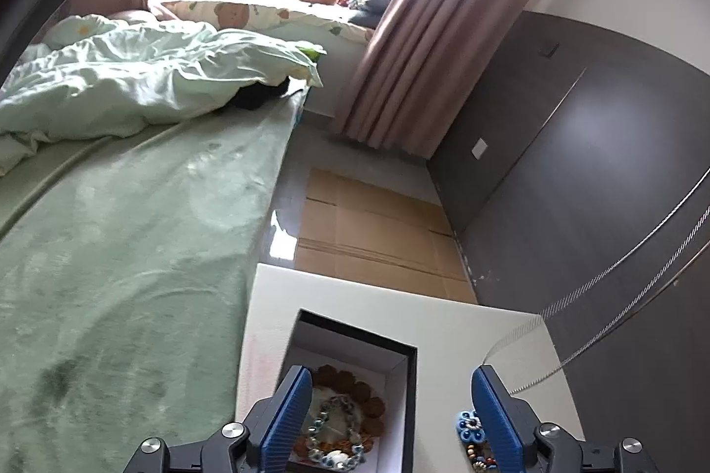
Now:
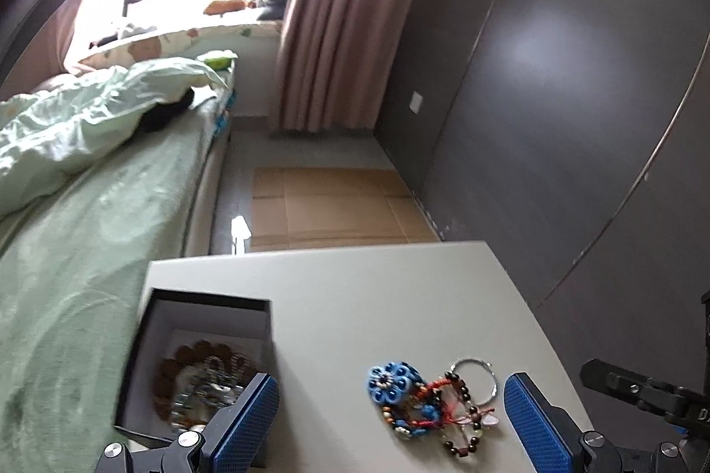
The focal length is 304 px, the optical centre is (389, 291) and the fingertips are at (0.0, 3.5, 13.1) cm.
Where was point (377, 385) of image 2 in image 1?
[466, 426]
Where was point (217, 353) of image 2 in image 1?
[342, 381]
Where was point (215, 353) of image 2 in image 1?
[339, 380]
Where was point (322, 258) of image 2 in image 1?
[415, 302]
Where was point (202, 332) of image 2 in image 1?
[322, 355]
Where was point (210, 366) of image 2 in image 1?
[336, 392]
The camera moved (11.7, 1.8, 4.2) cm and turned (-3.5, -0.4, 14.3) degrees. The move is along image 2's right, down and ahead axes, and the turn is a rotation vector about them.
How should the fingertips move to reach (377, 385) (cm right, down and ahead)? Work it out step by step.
Same point in image 1: (466, 426)
Lens distortion: too large to triangulate
Estimated depth ≈ 23.5 cm
Right of the camera ≈ -0.9 cm
Down from the camera ≈ 7.6 cm
Offset = (right, down, depth) - fingertips = (-0.9, 7.6, 23.5) - (0.0, 3.5, 13.1) = (-0.9, 4.1, 10.4) cm
Between the fingers? no
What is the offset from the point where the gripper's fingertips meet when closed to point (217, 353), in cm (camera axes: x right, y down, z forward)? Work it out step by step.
Same point in image 1: (342, 381)
Lens distortion: too large to triangulate
Estimated depth ≈ 20.7 cm
Right of the camera ≈ -13.4 cm
Down from the camera ≈ 4.9 cm
Offset = (right, down, depth) - fingertips = (-13.4, 4.9, 20.7) - (0.0, 3.5, 13.1) = (-13.4, 1.4, 7.6) cm
Between the fingers? no
